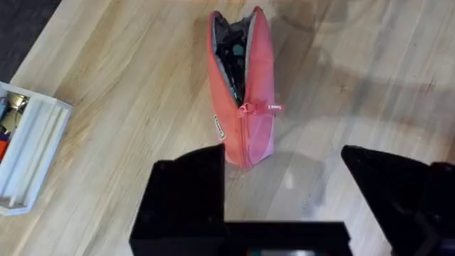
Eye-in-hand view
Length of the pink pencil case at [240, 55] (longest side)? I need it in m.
~0.222 metres.
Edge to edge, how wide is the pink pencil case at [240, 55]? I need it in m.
~0.091 metres.
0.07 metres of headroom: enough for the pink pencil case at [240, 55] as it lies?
No.
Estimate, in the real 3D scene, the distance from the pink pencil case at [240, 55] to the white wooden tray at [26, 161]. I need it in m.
~0.384 metres.
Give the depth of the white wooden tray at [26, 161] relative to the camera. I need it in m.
~0.416 metres.
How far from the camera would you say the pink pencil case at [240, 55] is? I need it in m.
~0.412 metres.
